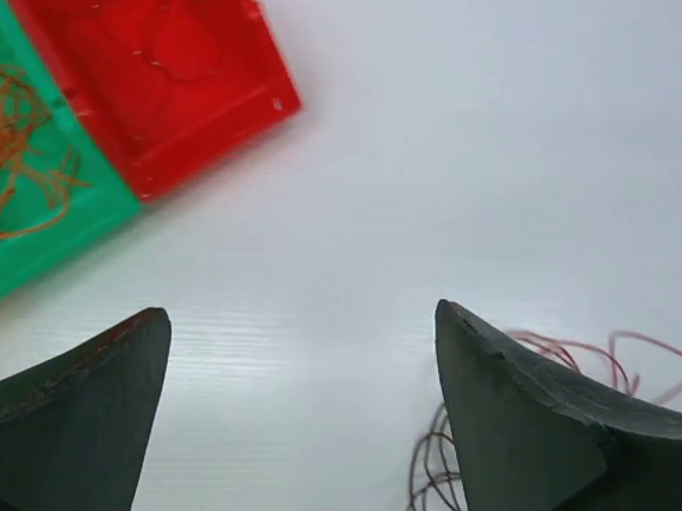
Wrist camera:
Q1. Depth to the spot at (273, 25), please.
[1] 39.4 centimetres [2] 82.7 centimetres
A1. 1

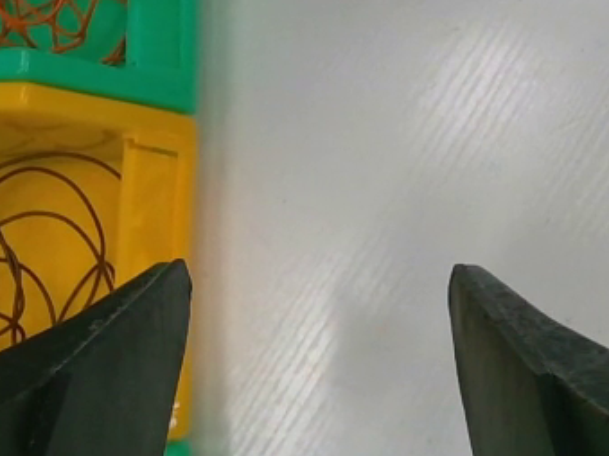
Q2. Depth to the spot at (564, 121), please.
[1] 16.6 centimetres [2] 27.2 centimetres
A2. 2

